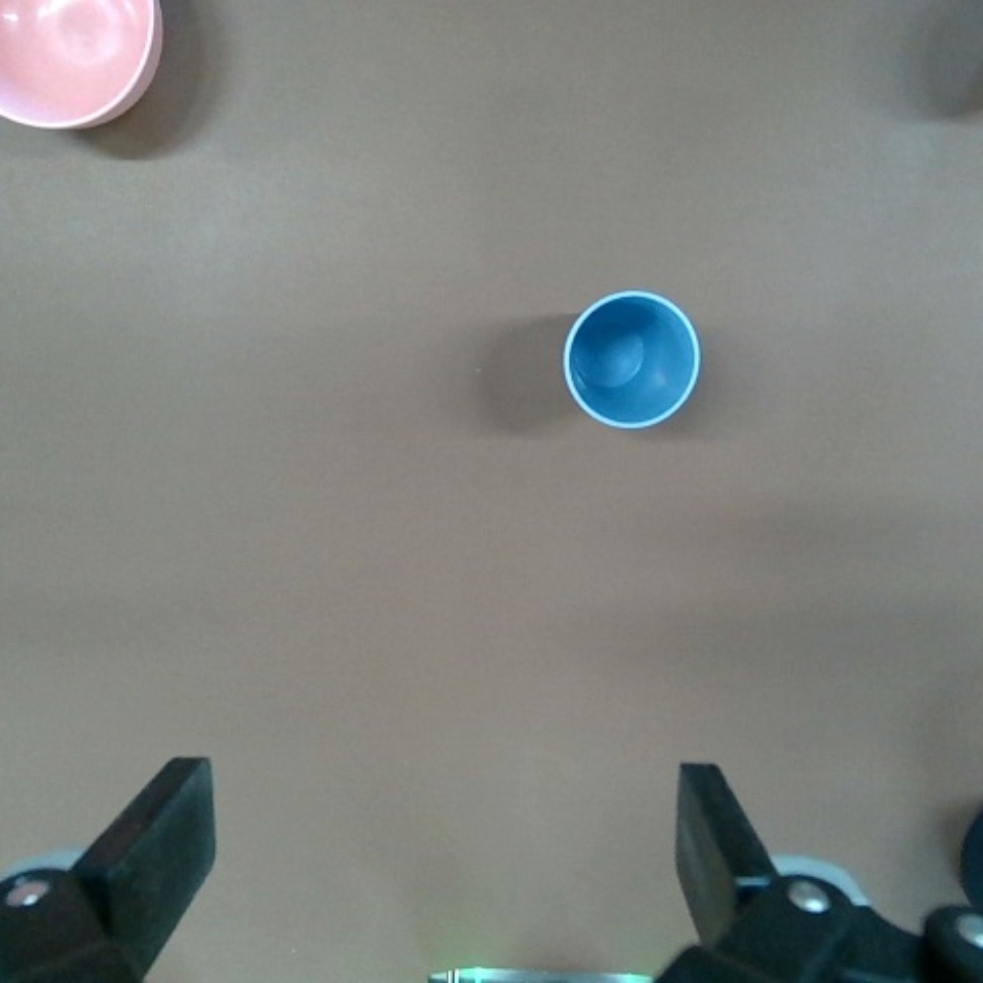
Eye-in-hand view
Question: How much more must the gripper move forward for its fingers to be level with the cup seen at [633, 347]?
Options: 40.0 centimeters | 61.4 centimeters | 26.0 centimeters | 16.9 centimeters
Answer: 40.0 centimeters

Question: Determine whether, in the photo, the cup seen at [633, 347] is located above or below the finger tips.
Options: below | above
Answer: above

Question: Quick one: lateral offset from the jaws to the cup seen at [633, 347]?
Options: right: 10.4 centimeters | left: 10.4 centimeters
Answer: right: 10.4 centimeters

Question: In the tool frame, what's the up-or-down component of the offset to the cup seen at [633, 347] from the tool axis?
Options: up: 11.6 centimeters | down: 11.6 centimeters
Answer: up: 11.6 centimeters

